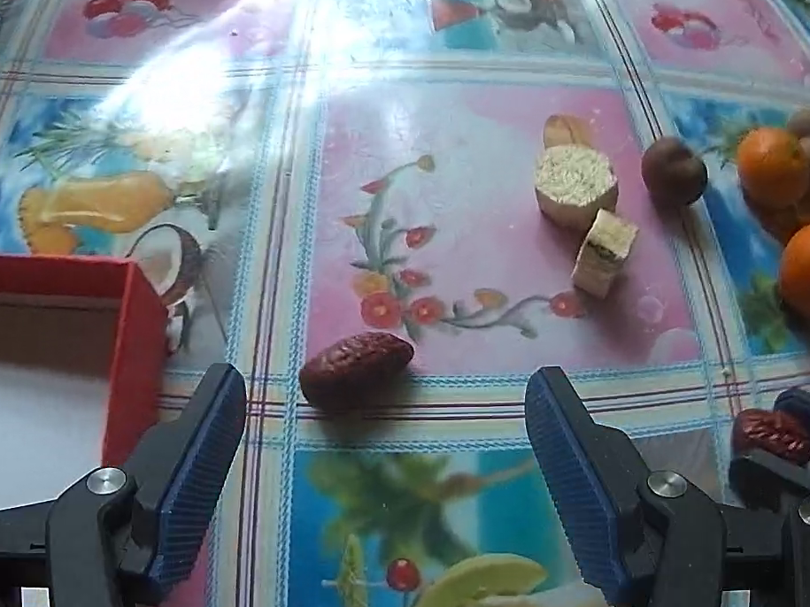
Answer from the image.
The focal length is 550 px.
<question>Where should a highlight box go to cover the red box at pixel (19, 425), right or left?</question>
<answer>left</answer>
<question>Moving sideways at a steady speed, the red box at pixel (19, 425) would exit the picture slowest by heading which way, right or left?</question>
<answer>right</answer>
